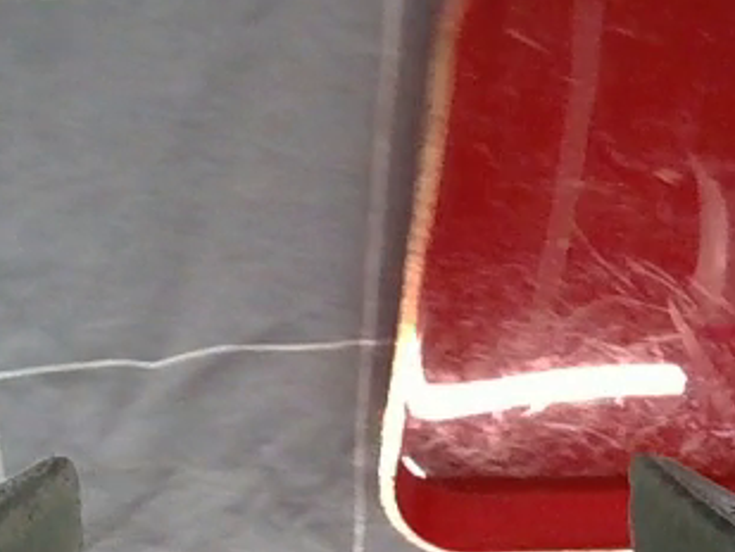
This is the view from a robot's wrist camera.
The depth at the surface at column 429, row 448 is 9.9 inches.
The depth at the surface at column 15, row 272 is 8.4 inches.
The depth at the surface at column 614, row 543 is 10.2 inches.
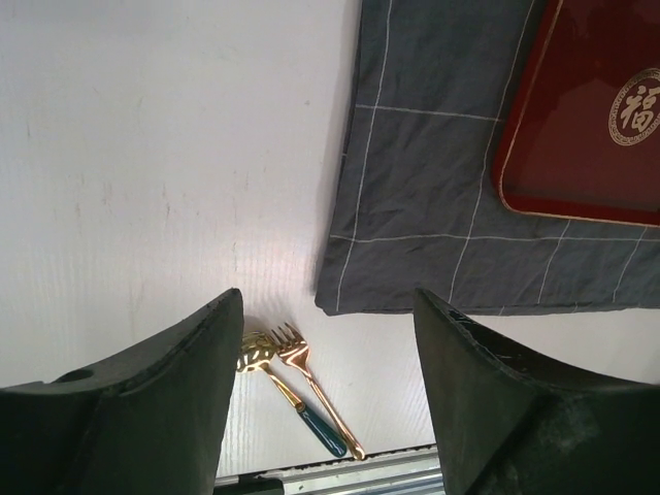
The depth at the surface at column 156, row 61 is 8.2 inches.
The depth at the surface at column 490, row 128 is 10.7 inches.
The depth at the surface at column 558, row 66 is 10.5 inches.
